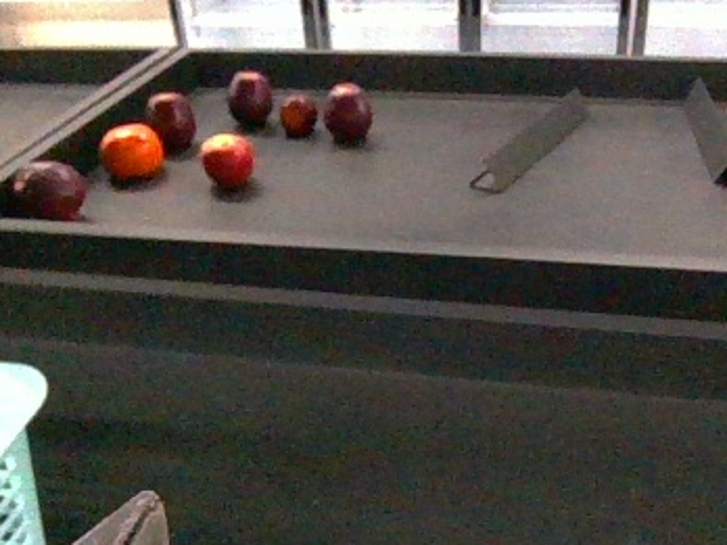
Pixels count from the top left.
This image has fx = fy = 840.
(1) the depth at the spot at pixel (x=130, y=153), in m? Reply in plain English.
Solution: Depth: 1.25 m.
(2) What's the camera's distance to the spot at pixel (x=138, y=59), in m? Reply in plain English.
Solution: That's 1.69 m.
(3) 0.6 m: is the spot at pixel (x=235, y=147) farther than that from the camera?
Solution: Yes.
